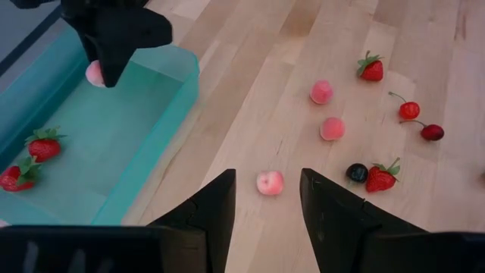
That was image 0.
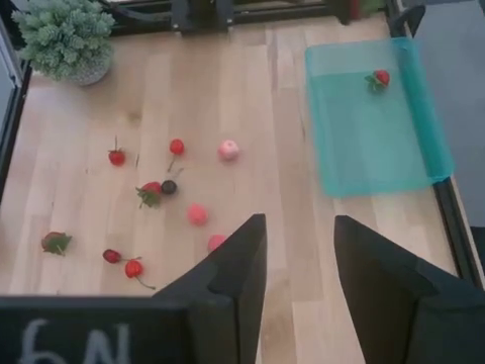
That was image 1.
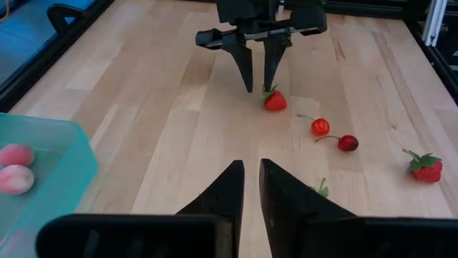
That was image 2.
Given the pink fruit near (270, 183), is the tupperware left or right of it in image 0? left
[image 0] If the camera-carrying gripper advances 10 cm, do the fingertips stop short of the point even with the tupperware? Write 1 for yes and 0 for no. 1
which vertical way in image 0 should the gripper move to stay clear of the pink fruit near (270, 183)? up
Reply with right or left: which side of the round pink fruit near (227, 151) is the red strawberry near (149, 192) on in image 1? left
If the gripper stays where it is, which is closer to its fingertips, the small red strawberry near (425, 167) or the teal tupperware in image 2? teal tupperware
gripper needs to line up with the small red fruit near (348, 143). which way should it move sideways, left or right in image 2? right
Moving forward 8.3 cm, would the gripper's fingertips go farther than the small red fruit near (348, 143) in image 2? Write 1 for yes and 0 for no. 0
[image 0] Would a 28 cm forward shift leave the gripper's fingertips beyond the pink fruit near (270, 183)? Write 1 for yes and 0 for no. 1
